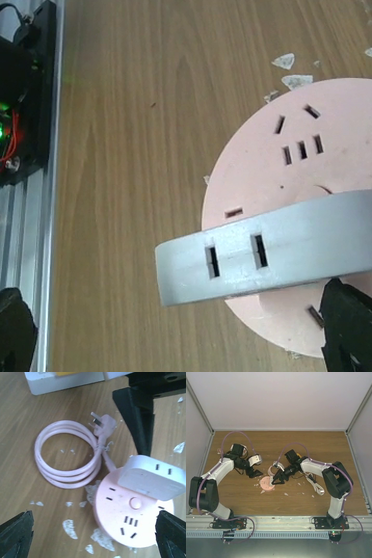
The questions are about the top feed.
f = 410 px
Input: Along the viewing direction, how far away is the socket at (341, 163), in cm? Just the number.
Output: 14
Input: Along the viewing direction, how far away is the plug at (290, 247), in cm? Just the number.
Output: 9
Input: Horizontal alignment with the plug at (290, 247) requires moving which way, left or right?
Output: right
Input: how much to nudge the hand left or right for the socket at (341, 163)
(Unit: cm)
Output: right by 6
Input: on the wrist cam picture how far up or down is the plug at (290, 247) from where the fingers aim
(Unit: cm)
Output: up by 2
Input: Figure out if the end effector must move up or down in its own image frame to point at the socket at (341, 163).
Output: up
